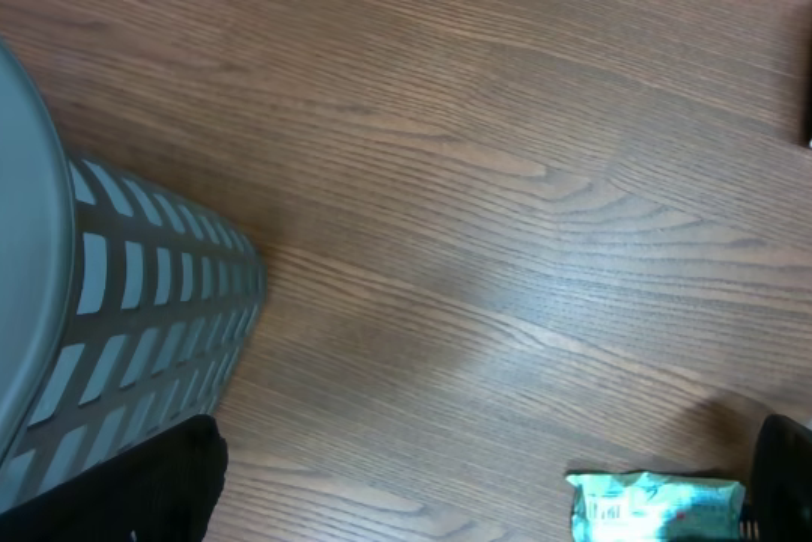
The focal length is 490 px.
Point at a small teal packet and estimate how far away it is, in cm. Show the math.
Location: (642, 506)
Edge pixels: (575, 506), (742, 506)
Size in the image = 742 - 575 = 167 px
True size ~ 12.2 cm
Depth = focal length * true size / size in the image = 490 * 12.2 / 167 = 35.8 cm
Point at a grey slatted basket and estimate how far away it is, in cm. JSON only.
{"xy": [124, 276], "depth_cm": 17.4}
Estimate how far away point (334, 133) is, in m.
0.386
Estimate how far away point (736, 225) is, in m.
0.391
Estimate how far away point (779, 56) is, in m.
0.395
